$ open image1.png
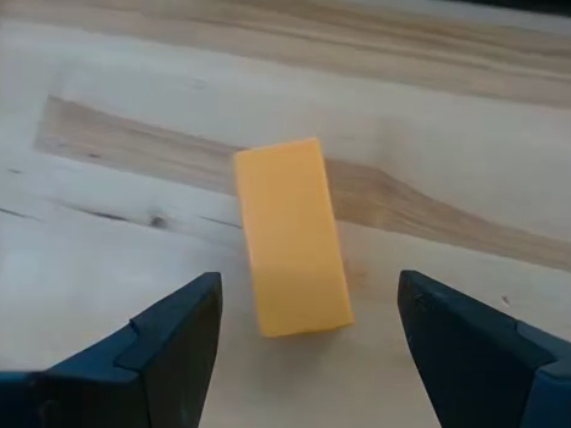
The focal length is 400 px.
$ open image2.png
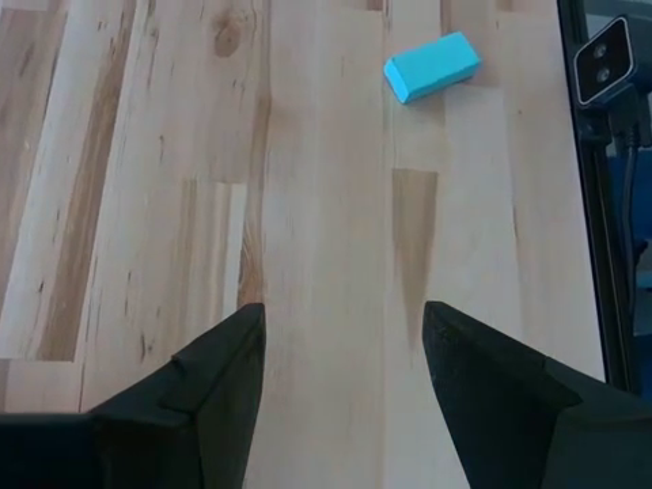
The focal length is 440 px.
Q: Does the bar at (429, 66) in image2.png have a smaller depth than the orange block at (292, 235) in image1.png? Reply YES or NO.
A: NO
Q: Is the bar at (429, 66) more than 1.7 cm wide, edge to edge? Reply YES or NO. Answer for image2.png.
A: YES
